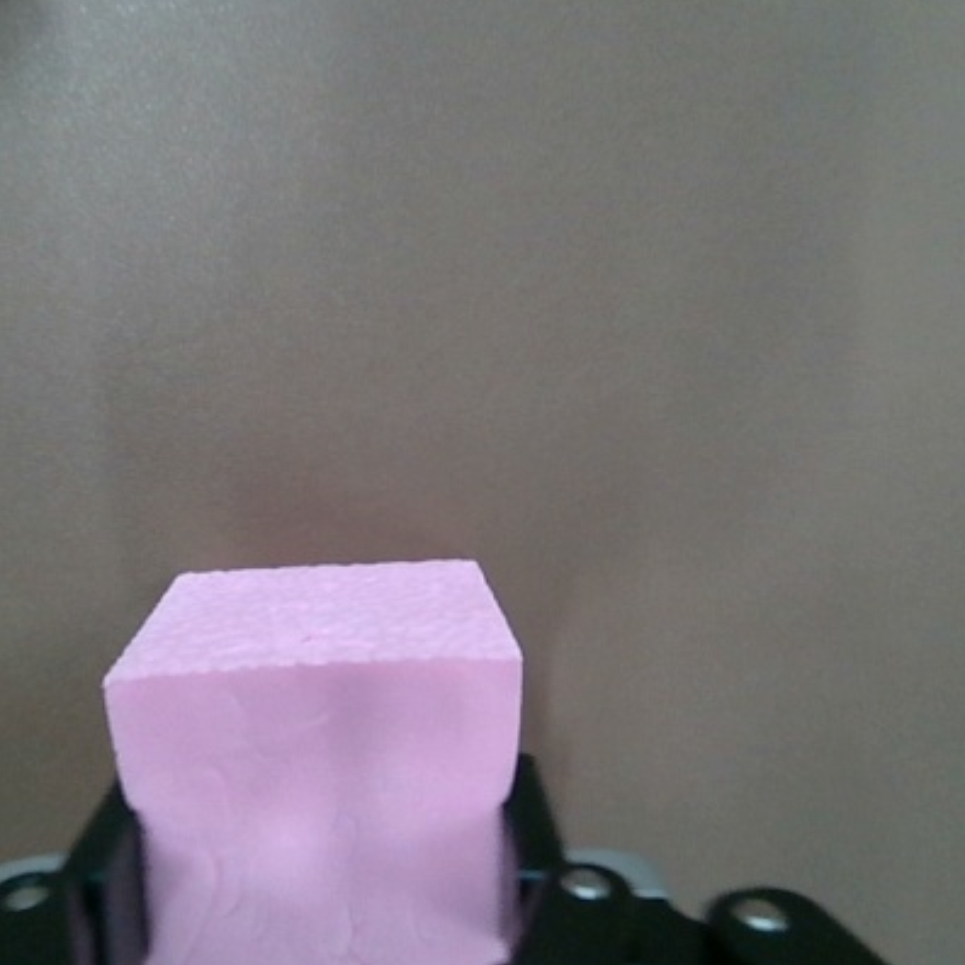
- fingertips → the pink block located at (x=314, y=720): 1.7 in
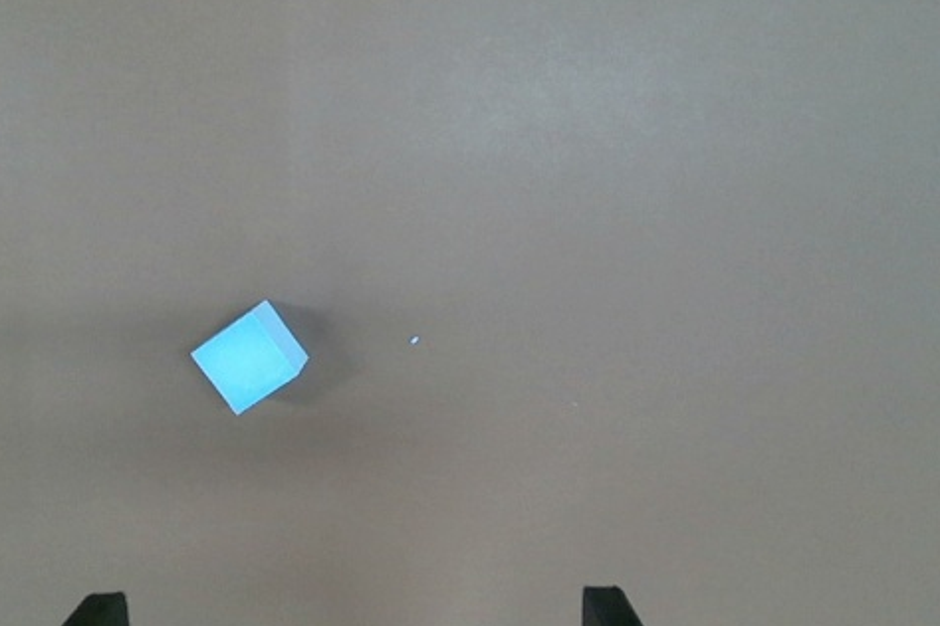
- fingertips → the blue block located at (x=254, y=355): 17.2 in
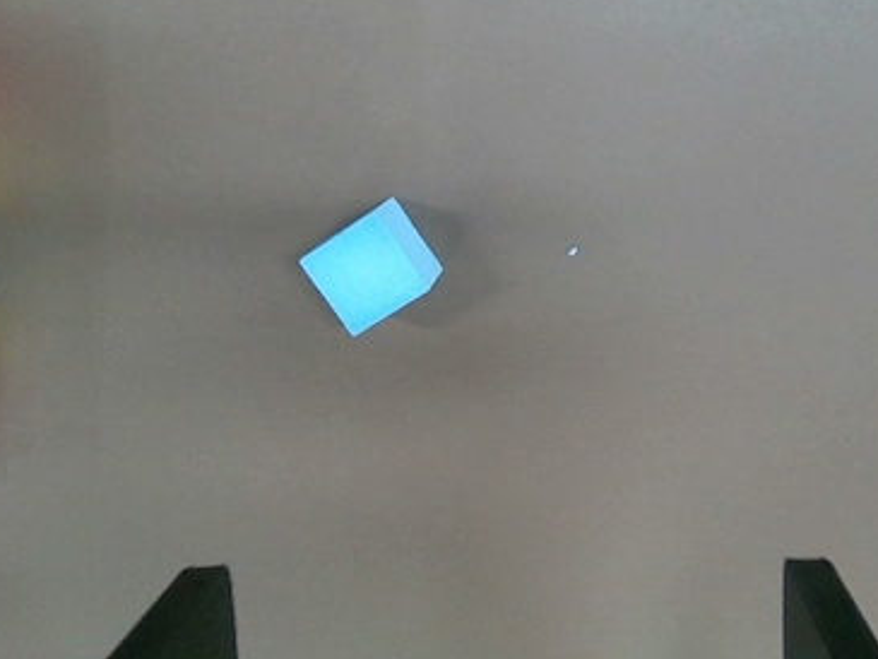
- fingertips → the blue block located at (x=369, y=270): 17.2 in
